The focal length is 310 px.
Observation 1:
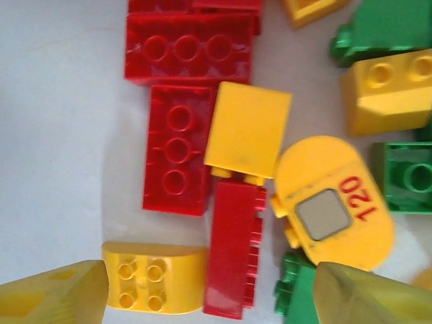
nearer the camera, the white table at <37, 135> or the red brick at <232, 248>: The red brick.
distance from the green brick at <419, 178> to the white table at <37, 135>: 21.1 centimeters.
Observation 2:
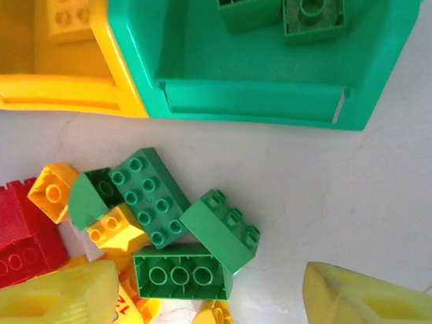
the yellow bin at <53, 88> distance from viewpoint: 18.5 centimeters.
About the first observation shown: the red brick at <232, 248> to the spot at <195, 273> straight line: 3.5 centimeters.
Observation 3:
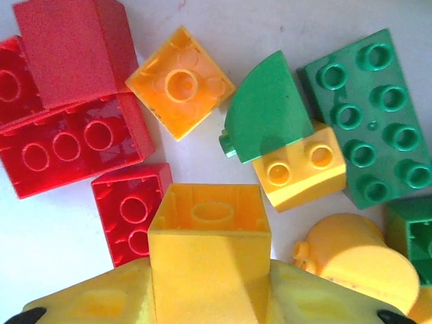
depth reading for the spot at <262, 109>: 11.0 centimeters.
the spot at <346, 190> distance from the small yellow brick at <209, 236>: 8.0 centimeters.
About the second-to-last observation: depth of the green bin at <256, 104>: 16.4 centimeters.
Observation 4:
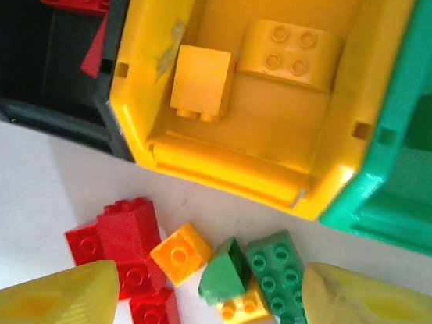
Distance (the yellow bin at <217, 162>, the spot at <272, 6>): 11.1 centimeters.
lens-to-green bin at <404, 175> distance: 19.8 centimeters.
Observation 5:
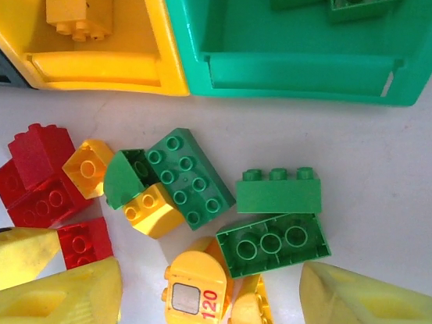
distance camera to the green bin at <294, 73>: 16.1 centimeters.
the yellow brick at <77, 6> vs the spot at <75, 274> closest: The spot at <75, 274>.
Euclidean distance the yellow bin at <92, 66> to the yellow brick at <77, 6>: 4.5 centimeters.
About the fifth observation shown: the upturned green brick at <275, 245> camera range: 19.0 centimeters.
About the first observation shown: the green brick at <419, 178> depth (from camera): 13.9 centimeters.
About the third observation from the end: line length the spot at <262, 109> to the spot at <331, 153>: 2.9 centimeters.
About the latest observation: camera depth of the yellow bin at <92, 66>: 19.1 centimeters.
